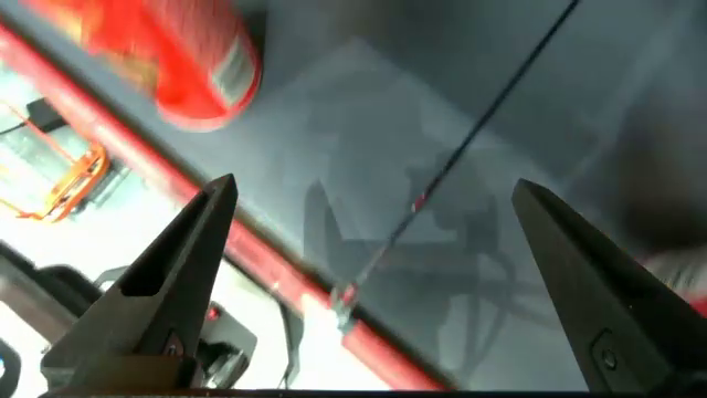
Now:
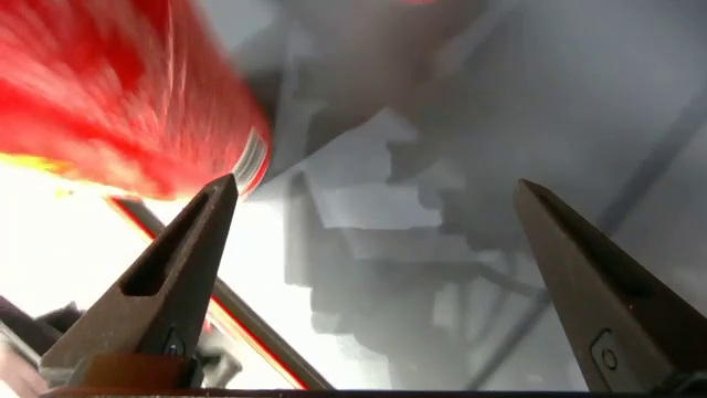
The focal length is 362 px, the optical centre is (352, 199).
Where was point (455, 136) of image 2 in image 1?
[393, 40]
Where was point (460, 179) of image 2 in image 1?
[398, 75]
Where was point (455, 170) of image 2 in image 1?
[394, 68]
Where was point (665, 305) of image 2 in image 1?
on the gripper
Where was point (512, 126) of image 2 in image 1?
[444, 29]
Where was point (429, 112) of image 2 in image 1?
[368, 21]
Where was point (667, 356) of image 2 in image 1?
on the gripper
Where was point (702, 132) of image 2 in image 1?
[620, 23]
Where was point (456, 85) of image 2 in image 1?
out of view
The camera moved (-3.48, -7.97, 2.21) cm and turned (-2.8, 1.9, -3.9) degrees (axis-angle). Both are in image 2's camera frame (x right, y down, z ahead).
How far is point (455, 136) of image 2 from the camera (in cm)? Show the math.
In image 1: (393, 40)
Lens distortion: small
Corrected for the turn = (393, 40) rotated by (2.8, -1.9, 3.9) degrees = (393, 22)
Parallax in y = 22 - 136 = -114 px
Pixels from centre = 22 - 199 = -177 px
Depth = (focal length × move down - pixels from centre × move ahead) / parallax = (362 × (-7.97) - (-177) × 2.21) / (-114) = (-2885.14 - (-391.17)) / (-114) = -2493.97 / (-114) = 21.9 cm
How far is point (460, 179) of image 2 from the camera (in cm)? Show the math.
In image 1: (398, 75)
Lens distortion: small
Corrected for the turn = (398, 75) rotated by (2.8, -1.9, 3.9) degrees = (396, 59)
Parallax in y = 59 - 179 = -120 px
Pixels from centre = 59 - 199 = -140 px
Depth = (focal length × move down - pixels from centre × move ahead) / parallax = (362 × (-7.97) - (-140) × 2.21) / (-120) = (-2885.14 - (-309.4)) / (-120) = -2575.74 / (-120) = 21.5 cm
